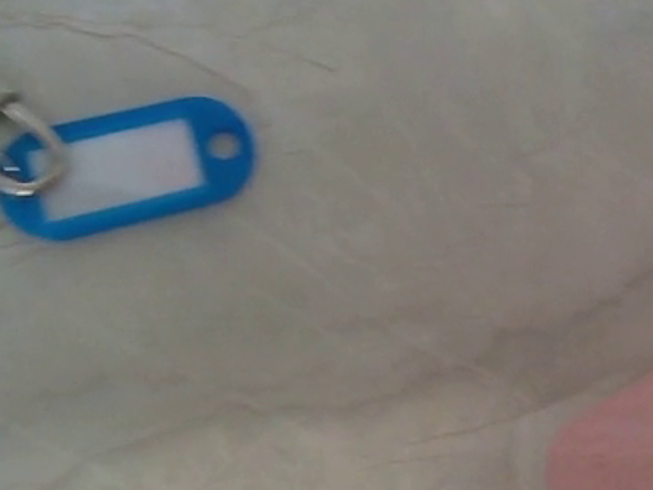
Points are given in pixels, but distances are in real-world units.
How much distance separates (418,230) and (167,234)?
0.169 feet

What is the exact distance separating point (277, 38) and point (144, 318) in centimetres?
6.4

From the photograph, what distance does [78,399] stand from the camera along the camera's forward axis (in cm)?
14.0

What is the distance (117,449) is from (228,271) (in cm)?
4.1

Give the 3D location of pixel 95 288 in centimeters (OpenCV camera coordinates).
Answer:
(-4.4, 0.9, 14.3)

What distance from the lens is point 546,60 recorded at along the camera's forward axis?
160 millimetres

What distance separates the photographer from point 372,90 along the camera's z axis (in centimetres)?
15.4

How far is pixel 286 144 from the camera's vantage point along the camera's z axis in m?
0.150

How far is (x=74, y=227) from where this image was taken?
14.1 centimetres

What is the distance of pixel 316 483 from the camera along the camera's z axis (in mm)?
143

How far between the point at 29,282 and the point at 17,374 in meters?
0.017

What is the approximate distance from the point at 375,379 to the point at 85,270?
0.202 ft

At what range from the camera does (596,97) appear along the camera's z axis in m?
0.160

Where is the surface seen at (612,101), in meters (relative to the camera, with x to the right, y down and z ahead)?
(0.067, -0.034, 0.161)

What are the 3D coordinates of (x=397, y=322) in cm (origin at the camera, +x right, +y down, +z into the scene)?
(1.5, 1.6, 14.9)

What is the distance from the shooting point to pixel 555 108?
0.520 ft

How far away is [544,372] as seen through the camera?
151 millimetres

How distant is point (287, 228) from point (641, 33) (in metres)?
0.096
